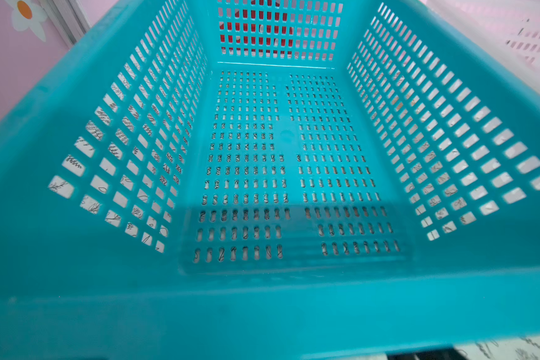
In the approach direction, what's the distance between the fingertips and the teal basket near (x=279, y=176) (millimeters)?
127 mm
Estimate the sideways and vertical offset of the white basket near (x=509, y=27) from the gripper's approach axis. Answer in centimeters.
right: 31.3 cm, up: 13.6 cm
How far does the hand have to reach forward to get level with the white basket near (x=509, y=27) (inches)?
10.7 in
